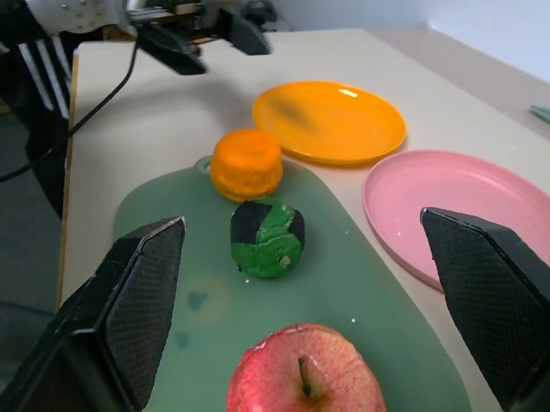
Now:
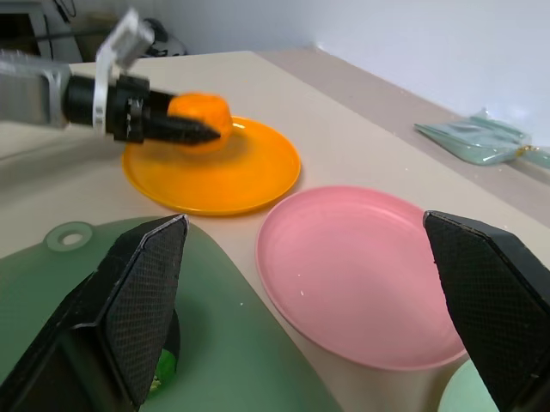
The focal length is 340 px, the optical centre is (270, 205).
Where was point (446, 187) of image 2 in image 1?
out of view
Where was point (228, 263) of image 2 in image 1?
[336, 201]
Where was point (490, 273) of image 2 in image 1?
on the gripper
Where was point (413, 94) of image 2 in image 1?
[535, 77]
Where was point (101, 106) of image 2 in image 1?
moved
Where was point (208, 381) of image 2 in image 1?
[318, 281]
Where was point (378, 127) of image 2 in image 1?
[488, 106]
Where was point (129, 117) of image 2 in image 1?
moved
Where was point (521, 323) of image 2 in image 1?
on the gripper
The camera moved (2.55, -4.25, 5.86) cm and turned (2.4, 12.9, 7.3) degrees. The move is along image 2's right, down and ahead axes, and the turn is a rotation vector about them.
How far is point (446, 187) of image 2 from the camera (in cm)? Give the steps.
Same point in image 1: out of view, so can't triangulate
Depth ≈ 42.6 cm
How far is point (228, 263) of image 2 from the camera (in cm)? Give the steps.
Same point in image 1: (336, 201)
Lens distortion: small
Without the rotation = (336, 201) rotated by (-2.4, -12.9, -7.3) degrees = (259, 212)
Parallax in y = 212 - 263 = -51 px
Pixels from centre = 212 - 205 = 7 px
Depth = (focal length · move down - pixels from centre · move ahead) / parallax = (340 · (-4.25) - 7 · 5.86) / (-51) = (-1445 - 41.02) / (-51) = -1486.02 / (-51) = 29.1 cm
